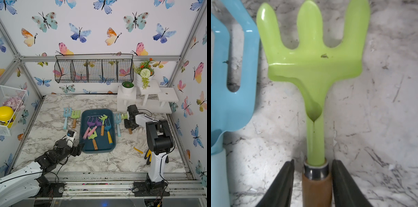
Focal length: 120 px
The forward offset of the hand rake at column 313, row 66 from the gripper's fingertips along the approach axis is 25 millimeters.
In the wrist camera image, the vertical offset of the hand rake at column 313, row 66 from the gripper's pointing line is 72 millimeters up.
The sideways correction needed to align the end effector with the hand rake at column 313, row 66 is 2 millimeters right.
